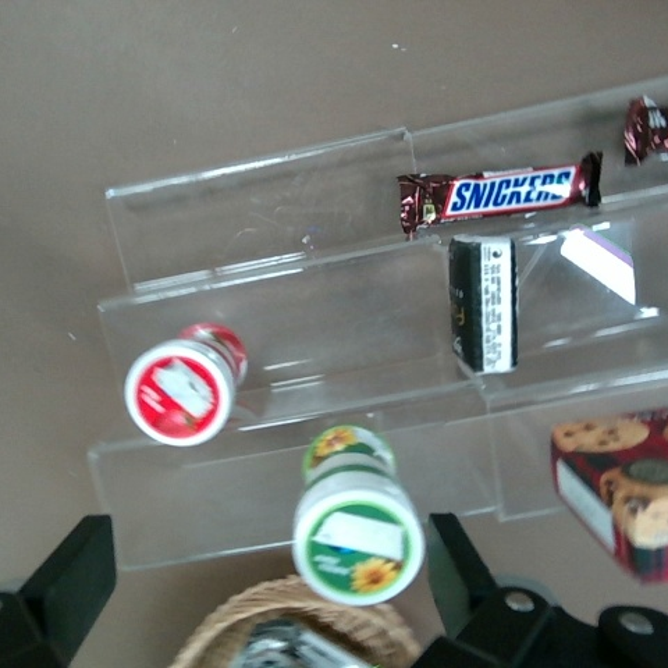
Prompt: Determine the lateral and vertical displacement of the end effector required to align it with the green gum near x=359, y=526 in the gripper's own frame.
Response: Move 3.1 centimetres to the right and 3.4 centimetres down.

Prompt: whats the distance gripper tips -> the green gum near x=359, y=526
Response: 7.7 centimetres away.

